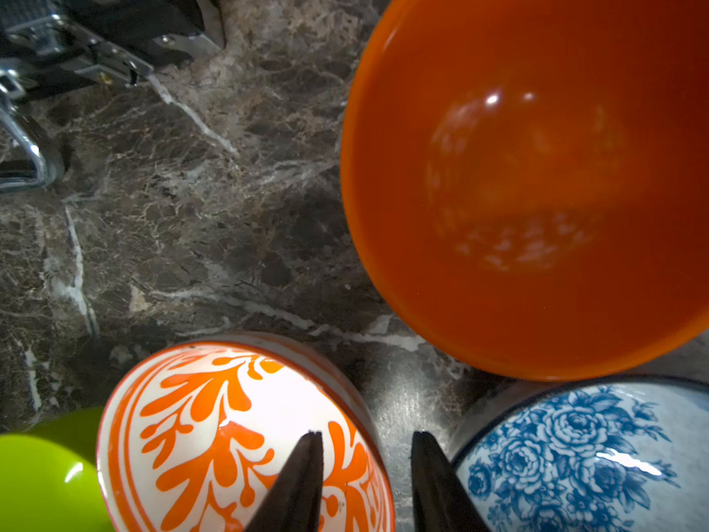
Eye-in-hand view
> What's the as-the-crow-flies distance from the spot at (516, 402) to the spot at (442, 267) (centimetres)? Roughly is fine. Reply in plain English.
The distance from the spot at (516, 402) to the spot at (442, 267) is 5 centimetres.
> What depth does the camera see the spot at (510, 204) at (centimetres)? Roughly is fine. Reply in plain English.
The spot at (510, 204) has a depth from the camera of 11 centimetres.
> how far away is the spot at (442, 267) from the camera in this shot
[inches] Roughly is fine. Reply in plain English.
The spot at (442, 267) sits 4 inches from the camera.
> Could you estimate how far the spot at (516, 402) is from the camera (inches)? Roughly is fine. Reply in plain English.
The camera is separated from the spot at (516, 402) by 3 inches.
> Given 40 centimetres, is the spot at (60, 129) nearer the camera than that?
yes
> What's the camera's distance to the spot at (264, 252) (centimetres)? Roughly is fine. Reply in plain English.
The spot at (264, 252) lies at roughly 15 centimetres from the camera.
